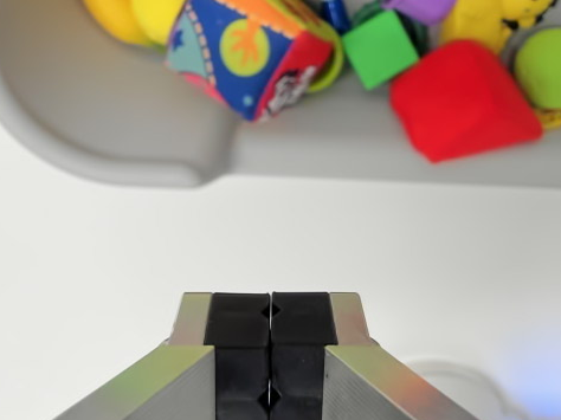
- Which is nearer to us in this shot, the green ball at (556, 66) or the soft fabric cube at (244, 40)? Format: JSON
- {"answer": "soft fabric cube"}
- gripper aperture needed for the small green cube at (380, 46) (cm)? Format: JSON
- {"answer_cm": 4.7}
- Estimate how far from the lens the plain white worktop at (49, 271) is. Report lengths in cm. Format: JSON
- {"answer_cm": 55.0}
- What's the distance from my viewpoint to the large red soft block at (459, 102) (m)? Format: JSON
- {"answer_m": 0.420}
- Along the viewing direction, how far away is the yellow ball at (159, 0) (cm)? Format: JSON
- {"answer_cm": 41.6}
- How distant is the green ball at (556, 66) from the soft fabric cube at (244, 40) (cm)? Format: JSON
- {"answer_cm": 23.1}
